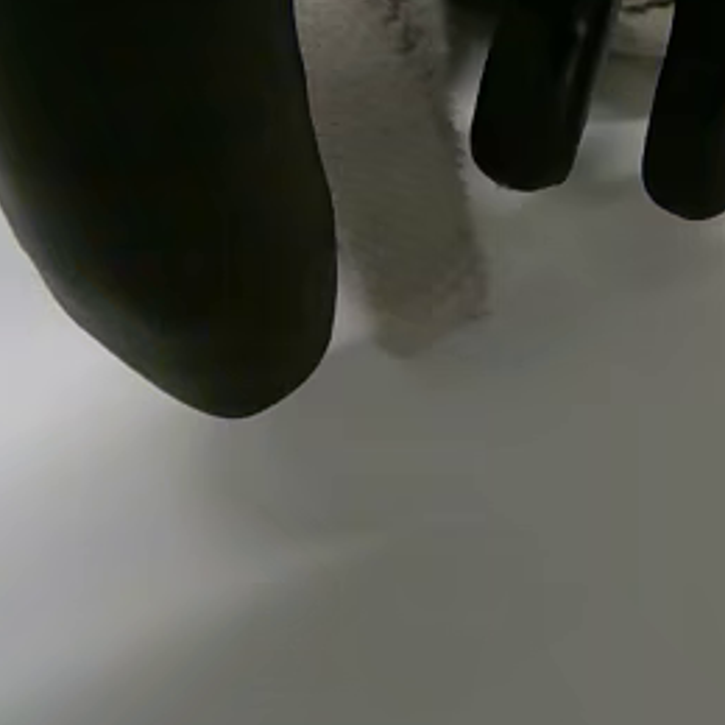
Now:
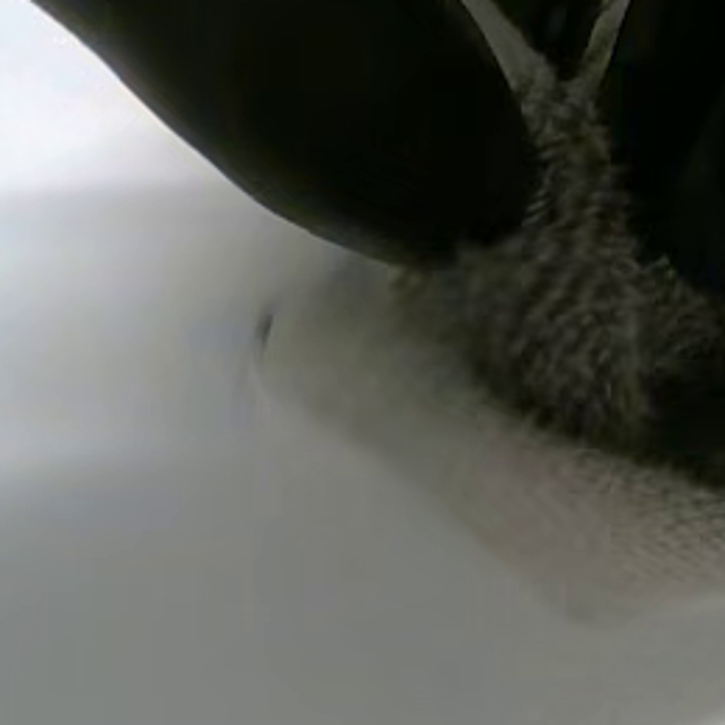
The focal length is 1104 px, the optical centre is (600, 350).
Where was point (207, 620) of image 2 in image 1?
[381, 505]
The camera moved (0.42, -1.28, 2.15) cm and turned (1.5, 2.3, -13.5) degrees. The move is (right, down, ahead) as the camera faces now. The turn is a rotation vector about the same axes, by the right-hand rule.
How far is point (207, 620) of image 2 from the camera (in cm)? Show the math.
In image 1: (381, 505)
Lens distortion: small
With the camera's turn undone = (381, 505) rotated by (-1.5, -2.3, 13.5) degrees = (300, 474)
Disparity in y = 474 − 620 = -146 px
Pixels from centre = 474 − 350 = 124 px
Depth = (focal length × move down − pixels from centre × move ahead) / disparity = (1104 × (-1.28) − 124 × 2.15) / (-146) = (-1413.12 − 266.6) / (-146) = -1679.72 / (-146) = 11.5 cm
